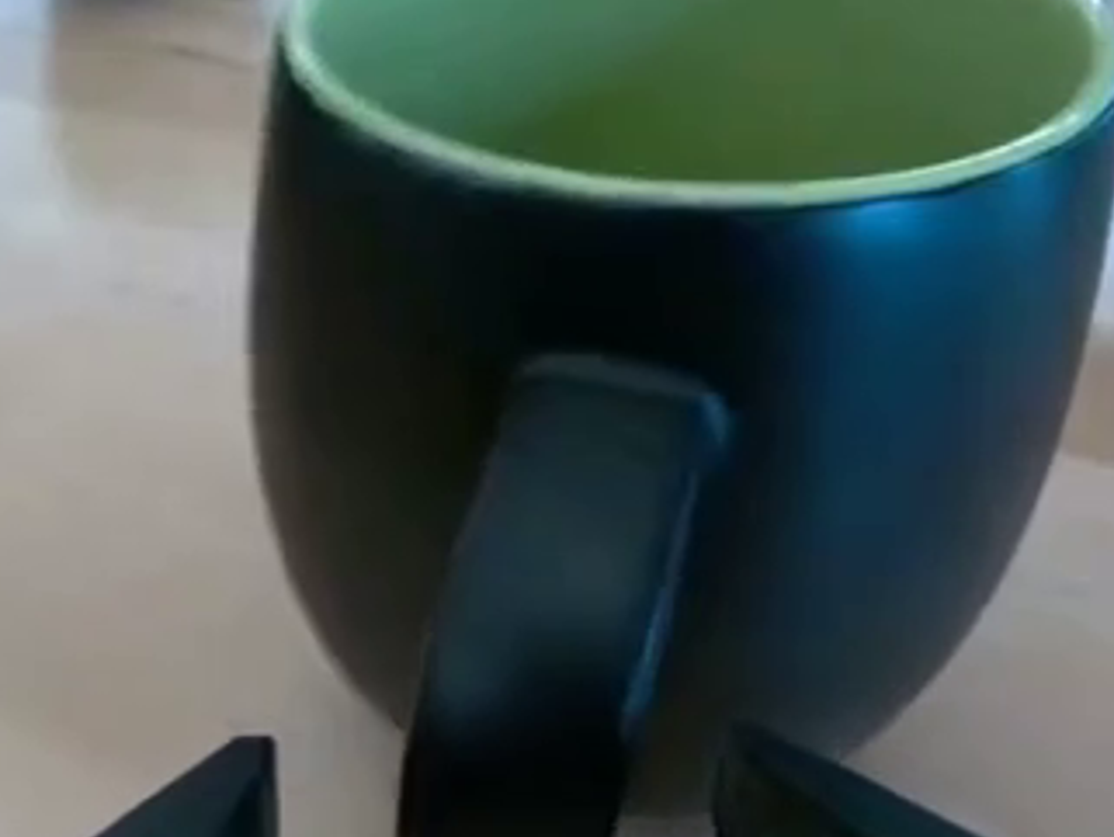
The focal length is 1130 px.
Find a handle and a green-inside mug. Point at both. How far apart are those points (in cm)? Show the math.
Handle: at (560, 585), depth ≈ 9.1 cm
Green-inside mug: at (685, 206), depth ≈ 9.3 cm
Difference across the image ≈ 3.3 cm
Depth difference = 9.3 - 9.1 = 0.2 cm
Distance = √(difference across the image² + depth difference²) = √(3.3² + 0.2²) = 3.3 cm
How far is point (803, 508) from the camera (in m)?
0.105
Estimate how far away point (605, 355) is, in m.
0.100
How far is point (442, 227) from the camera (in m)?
0.100
